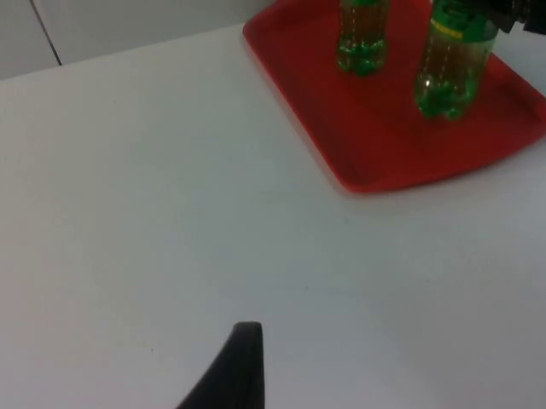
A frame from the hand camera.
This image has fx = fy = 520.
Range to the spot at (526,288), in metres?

0.449 m.

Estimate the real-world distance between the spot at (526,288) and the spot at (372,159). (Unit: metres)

0.195 m.

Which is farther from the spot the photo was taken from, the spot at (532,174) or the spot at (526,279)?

The spot at (532,174).

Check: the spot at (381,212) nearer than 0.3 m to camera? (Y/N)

N.

